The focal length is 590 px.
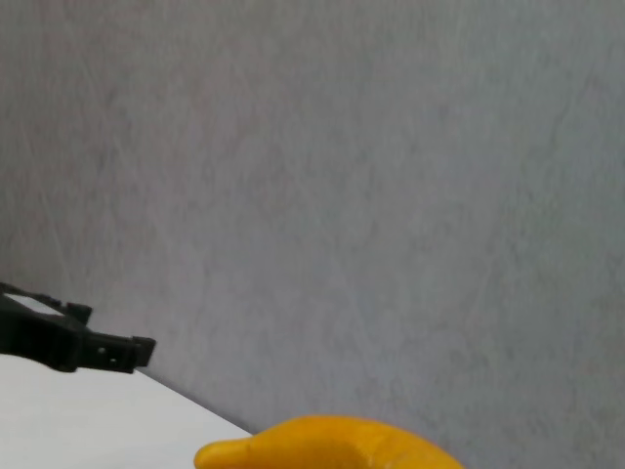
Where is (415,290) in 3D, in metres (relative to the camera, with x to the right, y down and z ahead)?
(0.099, 0.056, 0.603)

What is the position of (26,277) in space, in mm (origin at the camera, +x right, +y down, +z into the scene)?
(-478, 68, 979)

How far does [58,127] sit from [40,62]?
0.379 ft

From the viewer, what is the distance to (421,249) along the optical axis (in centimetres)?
60.0

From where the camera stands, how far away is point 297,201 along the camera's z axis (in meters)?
0.684

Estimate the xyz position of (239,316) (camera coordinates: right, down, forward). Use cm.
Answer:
(-9.7, 9.9, 73.0)

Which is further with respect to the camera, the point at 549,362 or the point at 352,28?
the point at 352,28

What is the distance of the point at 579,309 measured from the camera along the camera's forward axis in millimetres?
520

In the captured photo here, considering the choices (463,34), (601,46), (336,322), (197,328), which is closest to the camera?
(601,46)

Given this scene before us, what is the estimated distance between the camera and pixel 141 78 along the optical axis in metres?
0.826

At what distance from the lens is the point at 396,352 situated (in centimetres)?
61.4

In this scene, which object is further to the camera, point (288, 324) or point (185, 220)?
point (185, 220)

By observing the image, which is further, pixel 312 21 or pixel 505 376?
pixel 312 21

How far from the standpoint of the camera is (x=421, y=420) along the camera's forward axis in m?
0.598

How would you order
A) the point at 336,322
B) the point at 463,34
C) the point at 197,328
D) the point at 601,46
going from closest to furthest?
the point at 601,46 < the point at 463,34 < the point at 336,322 < the point at 197,328

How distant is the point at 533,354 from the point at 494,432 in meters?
0.084

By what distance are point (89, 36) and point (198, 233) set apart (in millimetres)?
363

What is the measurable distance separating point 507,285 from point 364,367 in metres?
0.177

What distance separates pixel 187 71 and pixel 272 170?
0.636ft

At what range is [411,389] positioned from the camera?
604mm

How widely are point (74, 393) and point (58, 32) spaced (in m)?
0.557

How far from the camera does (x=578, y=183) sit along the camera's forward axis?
52.3 cm

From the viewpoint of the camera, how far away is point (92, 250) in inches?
34.91
